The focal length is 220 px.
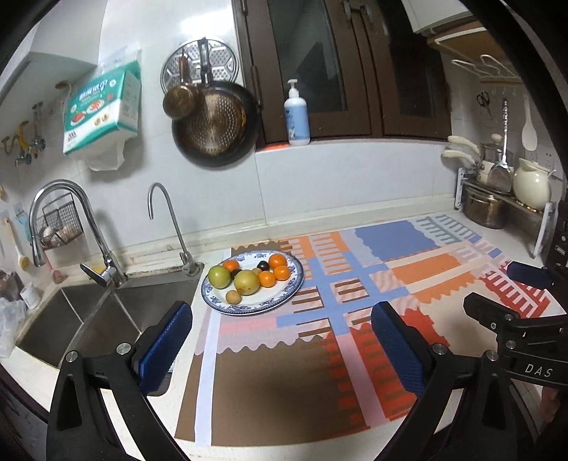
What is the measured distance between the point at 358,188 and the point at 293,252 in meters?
0.27

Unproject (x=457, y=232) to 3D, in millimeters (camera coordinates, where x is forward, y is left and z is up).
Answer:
(494, -529, 26)

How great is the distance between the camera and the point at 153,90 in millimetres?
399

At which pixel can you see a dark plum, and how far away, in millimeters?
[263, 265], 467 millimeters

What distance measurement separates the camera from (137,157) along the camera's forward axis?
1.573ft

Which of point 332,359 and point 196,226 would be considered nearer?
point 332,359

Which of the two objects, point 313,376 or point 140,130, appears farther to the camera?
point 140,130

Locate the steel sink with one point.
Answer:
(89,319)

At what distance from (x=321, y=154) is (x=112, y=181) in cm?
62.0

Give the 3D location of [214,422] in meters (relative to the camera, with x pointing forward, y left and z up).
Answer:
(0.193, 0.084, -0.227)

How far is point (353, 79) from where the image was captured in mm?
501

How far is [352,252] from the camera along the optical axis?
1.650 ft

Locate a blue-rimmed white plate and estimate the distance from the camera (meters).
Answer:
[297, 284], 0.407 meters

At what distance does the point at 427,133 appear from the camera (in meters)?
0.58

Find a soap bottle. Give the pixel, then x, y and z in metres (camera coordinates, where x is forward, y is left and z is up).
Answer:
(296, 117), at (0.495, -0.041, 0.316)

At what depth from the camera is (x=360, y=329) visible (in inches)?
11.87

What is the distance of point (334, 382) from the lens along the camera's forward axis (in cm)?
23.2

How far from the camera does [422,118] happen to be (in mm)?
559

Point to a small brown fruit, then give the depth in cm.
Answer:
[233,297], 38.8 cm

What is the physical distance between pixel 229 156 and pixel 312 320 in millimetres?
411

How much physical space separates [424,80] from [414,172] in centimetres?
38.1

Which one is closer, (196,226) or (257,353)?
(257,353)
